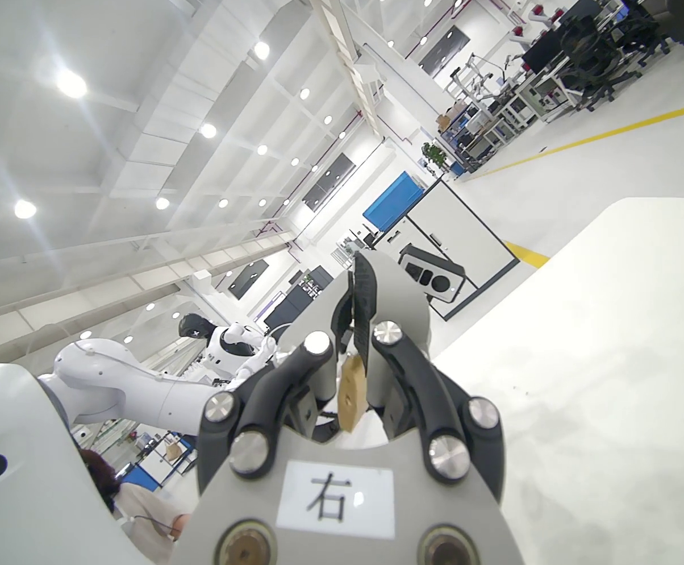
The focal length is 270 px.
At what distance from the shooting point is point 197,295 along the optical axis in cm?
590.0

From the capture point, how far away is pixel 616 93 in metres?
2.942

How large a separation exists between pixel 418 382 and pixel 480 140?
275.24 inches

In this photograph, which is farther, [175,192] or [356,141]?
[356,141]

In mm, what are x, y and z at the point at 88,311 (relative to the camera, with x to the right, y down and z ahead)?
(-3889, 451, 3982)

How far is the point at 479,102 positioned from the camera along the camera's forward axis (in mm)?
5230

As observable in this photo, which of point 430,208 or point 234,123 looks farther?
point 234,123

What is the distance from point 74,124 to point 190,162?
1.888 metres

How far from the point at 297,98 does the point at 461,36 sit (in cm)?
415.5

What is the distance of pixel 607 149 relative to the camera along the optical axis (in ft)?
7.322

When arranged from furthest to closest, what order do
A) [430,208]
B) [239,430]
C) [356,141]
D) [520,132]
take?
1. [356,141]
2. [520,132]
3. [430,208]
4. [239,430]

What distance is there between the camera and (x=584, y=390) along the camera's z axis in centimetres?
28.7

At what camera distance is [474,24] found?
5.610 meters

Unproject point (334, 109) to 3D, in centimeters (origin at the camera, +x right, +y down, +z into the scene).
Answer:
(-12.3, -412.5, 619.8)

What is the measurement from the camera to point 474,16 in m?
5.566

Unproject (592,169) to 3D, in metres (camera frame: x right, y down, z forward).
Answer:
(2.202, -0.987, 2.230)

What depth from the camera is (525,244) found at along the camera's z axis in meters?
2.261

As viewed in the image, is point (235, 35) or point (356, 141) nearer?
point (235, 35)

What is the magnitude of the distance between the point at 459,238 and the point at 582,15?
3.557 m

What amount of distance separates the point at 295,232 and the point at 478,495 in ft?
25.484

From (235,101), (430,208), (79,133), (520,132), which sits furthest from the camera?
(520,132)

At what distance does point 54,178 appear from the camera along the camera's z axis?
9.555 ft

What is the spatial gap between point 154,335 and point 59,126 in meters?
4.797
